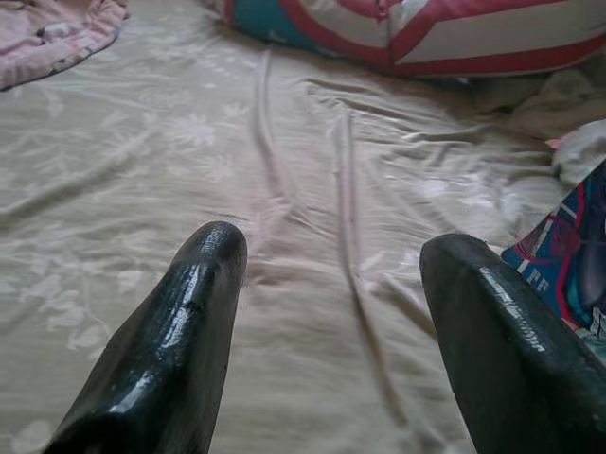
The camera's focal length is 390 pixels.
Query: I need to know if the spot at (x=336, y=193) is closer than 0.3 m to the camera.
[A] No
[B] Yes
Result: A
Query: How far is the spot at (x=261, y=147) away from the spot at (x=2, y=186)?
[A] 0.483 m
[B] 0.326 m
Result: B
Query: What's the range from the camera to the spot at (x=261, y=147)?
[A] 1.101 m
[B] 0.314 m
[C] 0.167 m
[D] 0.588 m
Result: D
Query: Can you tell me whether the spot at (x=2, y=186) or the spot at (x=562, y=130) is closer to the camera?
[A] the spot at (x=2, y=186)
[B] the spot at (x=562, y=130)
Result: A
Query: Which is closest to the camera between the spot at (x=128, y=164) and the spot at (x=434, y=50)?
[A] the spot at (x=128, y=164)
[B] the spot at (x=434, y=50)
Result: A
